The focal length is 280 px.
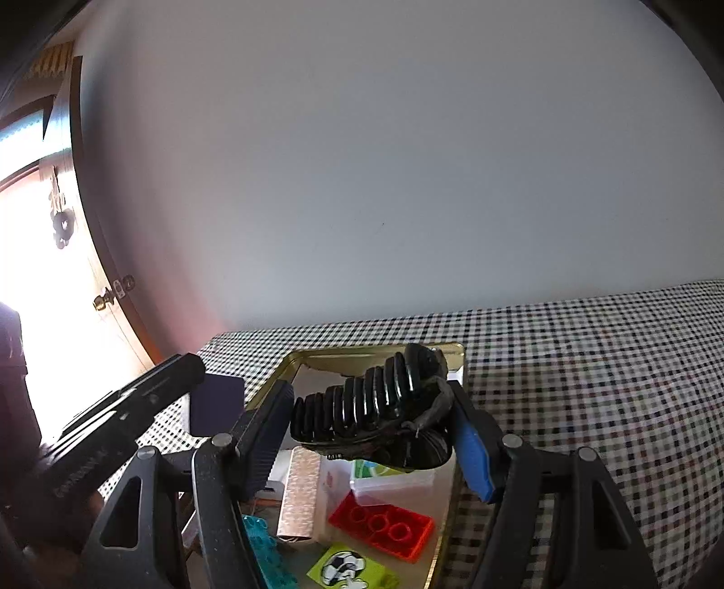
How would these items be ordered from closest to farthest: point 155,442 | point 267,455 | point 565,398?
1. point 267,455
2. point 565,398
3. point 155,442

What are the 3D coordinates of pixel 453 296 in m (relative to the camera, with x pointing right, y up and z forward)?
(0.119, 0.020, 0.365)

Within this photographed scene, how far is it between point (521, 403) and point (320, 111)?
40.1cm

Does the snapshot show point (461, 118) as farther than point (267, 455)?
Yes

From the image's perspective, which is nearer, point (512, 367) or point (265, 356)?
point (512, 367)

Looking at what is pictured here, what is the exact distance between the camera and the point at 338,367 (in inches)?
11.24

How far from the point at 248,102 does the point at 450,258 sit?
37.7 cm

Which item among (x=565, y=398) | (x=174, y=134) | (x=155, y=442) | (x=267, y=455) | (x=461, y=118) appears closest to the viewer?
(x=267, y=455)

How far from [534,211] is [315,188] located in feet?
0.93

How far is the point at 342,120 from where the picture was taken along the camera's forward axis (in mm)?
289

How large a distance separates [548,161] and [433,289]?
228 millimetres

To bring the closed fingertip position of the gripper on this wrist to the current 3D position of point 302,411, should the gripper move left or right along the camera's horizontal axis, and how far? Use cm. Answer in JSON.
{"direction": "left", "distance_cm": 2.6}

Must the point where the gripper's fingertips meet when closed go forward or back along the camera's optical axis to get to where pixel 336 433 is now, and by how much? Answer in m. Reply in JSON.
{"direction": "back", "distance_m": 0.039}

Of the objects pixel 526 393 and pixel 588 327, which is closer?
pixel 526 393

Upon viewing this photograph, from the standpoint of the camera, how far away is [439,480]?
173mm

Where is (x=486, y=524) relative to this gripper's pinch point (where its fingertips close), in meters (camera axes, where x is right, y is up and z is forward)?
(0.080, -0.106, 0.003)

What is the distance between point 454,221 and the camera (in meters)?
0.31

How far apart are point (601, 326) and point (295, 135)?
1.518 feet

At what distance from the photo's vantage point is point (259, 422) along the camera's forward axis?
0.08 metres

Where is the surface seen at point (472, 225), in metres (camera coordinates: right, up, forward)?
(0.129, 0.103, 0.306)

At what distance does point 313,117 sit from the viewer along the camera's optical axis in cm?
29.7

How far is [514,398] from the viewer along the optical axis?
0.22 metres

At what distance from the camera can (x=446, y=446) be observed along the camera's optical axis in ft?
0.30

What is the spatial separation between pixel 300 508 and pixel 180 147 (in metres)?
0.59

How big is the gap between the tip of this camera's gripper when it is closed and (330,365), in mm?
165

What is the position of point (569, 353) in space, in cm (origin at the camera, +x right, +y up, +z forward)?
(21.6, -4.4, 23.5)

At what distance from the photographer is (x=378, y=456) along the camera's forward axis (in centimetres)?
9.7
